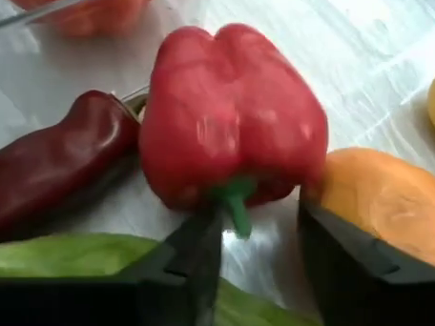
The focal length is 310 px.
[request] Side of the dark red chilli at (22, 182) with respect to the end effector: left or right?
[reply] left
[request] How much reach is still needed along the approach axis to get level with the dark red chilli at (22, 182) in meters? Number only.
[reply] 0.007
[request] In the eye-in-hand camera, how far vertically is the red bell pepper at (232, 121) from the gripper's approach line in meters? Number only. Use signs: + is up.
[reply] +0.033
[request] Quick one: lateral offset from the jaws to the red bell pepper at (232, 121) in meters? Number only. Use signs: + is right.
[reply] -0.009
